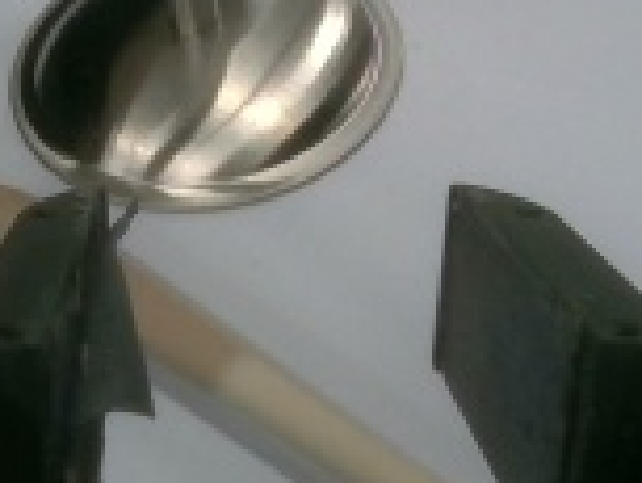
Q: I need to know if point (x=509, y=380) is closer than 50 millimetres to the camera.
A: Nope
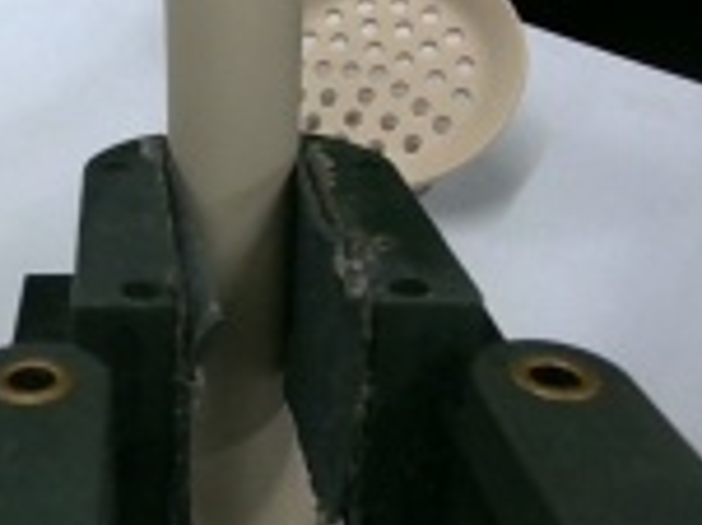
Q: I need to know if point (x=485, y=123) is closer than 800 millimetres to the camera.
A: Yep
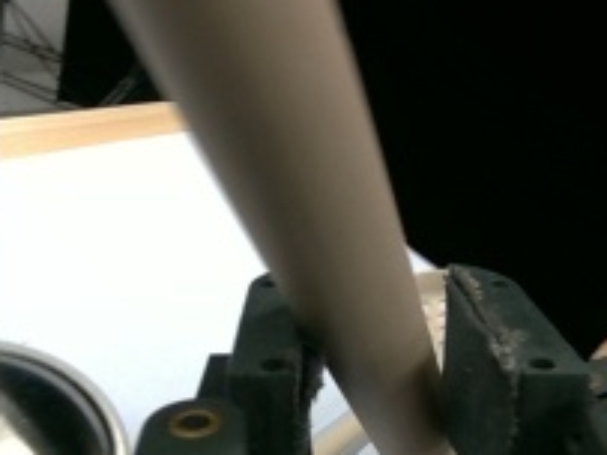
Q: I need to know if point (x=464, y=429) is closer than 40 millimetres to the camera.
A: Nope
